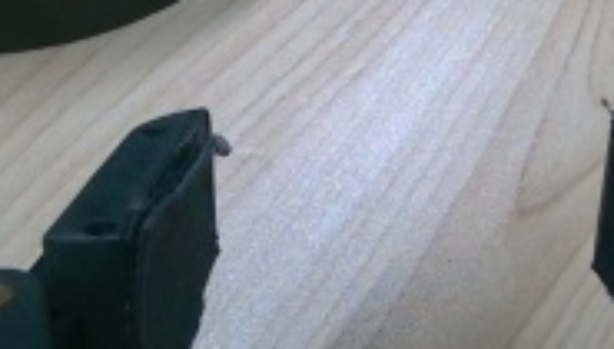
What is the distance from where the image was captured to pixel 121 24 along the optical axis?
0.176 m

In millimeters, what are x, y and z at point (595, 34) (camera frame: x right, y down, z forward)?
(65, -32, 158)

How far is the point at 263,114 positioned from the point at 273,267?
3.6cm

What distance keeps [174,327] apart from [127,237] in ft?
0.057

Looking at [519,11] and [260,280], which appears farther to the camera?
[519,11]

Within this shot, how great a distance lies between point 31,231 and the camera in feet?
0.496

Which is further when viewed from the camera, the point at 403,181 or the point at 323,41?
the point at 323,41

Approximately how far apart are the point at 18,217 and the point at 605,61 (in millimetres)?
130

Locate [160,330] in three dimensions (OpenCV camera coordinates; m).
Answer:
(-0.015, 0.017, 0.079)

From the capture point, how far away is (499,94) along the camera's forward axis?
15.3 cm

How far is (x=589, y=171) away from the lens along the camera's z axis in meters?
0.141

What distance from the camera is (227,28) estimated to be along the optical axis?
0.173 meters

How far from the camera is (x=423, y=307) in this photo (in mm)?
132

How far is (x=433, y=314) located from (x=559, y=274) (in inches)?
0.96

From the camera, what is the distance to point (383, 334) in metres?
0.131

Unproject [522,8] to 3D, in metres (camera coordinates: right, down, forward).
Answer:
(0.051, -0.039, 0.164)

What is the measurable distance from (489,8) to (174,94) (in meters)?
0.076

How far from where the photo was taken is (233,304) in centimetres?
13.7

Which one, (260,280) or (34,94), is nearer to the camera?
(260,280)

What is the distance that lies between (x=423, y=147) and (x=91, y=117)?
0.245ft

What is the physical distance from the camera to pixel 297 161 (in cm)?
15.1
